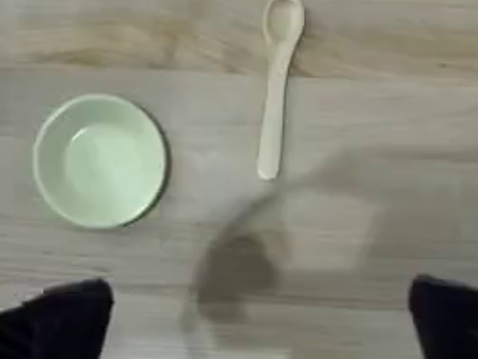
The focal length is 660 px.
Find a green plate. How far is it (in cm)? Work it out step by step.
Pixel: (98, 149)
Endpoints: (35, 161), (167, 161)
Apparent size = 167 - 35 = 132 px
True size ≈ 8.0 cm
Distance from the camera = focal length × true size / apparent size = 660 × 8.0 / 132 = 40.0 cm
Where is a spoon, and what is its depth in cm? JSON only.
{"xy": [285, 15], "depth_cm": 39.0}
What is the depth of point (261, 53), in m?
0.394
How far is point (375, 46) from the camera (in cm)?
39.1
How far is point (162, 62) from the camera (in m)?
0.398
